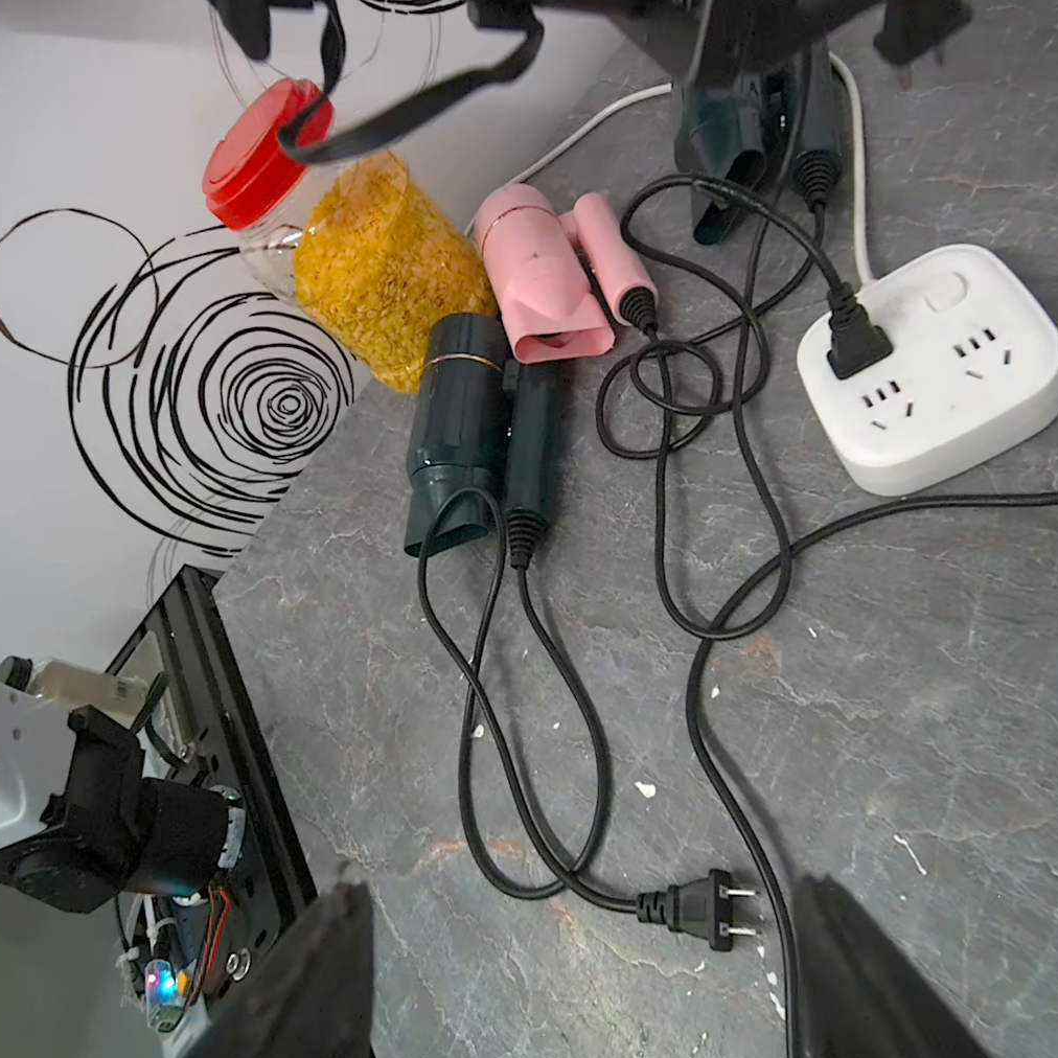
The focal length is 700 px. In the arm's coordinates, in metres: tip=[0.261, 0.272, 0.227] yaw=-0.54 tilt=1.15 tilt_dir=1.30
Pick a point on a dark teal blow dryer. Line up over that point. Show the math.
Dark teal blow dryer: at (459, 436)
Spot straight below the gripper: (903, 999)
Error right in the picture: about -0.194 m
Error up in the picture: about 0.285 m
Picture right, in the arm's axes = (cos(yaw), sin(yaw)) = (cos(-0.54), sin(-0.54)) = (0.858, -0.514)
Picture up, in the arm's axes = (-sin(yaw), cos(yaw)) = (0.514, 0.858)
Move = error right * picture right + error up * picture up = -0.194 * (0.858, -0.514) + 0.285 * (0.514, 0.858) = (-0.020, 0.344) m
Goal = tip + move = (0.261, 0.272) + (-0.020, 0.344) = (0.241, 0.616) m
Distance to move = sqrt((-0.020)^2 + 0.344^2) = 0.345 m
Lined up already (within 0.02 m)? 0.345 >= 0.02, so no
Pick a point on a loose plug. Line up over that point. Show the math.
Loose plug: at (696, 906)
Spot straight below the gripper: (903, 999)
Error right in the picture: about -0.070 m
Error up in the picture: about 0.030 m
Picture right, in the arm's axes = (cos(yaw), sin(yaw)) = (cos(-0.54), sin(-0.54)) = (0.858, -0.514)
Picture up, in the arm's axes = (-sin(yaw), cos(yaw)) = (0.514, 0.858)
Move = error right * picture right + error up * picture up = -0.070 * (0.858, -0.514) + 0.030 * (0.514, 0.858) = (-0.045, 0.062) m
Goal = tip + move = (0.261, 0.272) + (-0.045, 0.062) = (0.216, 0.334) m
Distance to move = sqrt((-0.045)^2 + 0.062^2) = 0.077 m
Lined up already (within 0.02 m)? 0.077 >= 0.02, so no
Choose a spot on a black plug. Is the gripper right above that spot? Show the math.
Black plug: at (914, 20)
Spot straight below the gripper: (903, 999)
Error right in the picture: about 0.093 m
Error up in the picture: about 0.241 m
Picture right, in the arm's axes = (cos(yaw), sin(yaw)) = (cos(-0.54), sin(-0.54)) = (0.858, -0.514)
Picture up, in the arm's axes = (-sin(yaw), cos(yaw)) = (0.514, 0.858)
Move = error right * picture right + error up * picture up = 0.093 * (0.858, -0.514) + 0.241 * (0.514, 0.858) = (0.204, 0.159) m
Goal = tip + move = (0.261, 0.272) + (0.204, 0.159) = (0.465, 0.431) m
Distance to move = sqrt(0.204^2 + 0.159^2) = 0.259 m
Lined up (within 0.02 m)? 0.259 >= 0.02, so no
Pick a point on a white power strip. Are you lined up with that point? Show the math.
White power strip: at (932, 363)
Spot straight below the gripper: (903, 999)
Error right in the picture: about 0.072 m
Error up in the picture: about 0.222 m
Picture right, in the arm's axes = (cos(yaw), sin(yaw)) = (cos(-0.54), sin(-0.54)) = (0.858, -0.514)
Picture up, in the arm's axes = (-sin(yaw), cos(yaw)) = (0.514, 0.858)
Move = error right * picture right + error up * picture up = 0.072 * (0.858, -0.514) + 0.222 * (0.514, 0.858) = (0.176, 0.153) m
Goal = tip + move = (0.261, 0.272) + (0.176, 0.153) = (0.437, 0.425) m
Distance to move = sqrt(0.176^2 + 0.153^2) = 0.233 m
Lined up (within 0.02 m)? 0.233 >= 0.02, so no
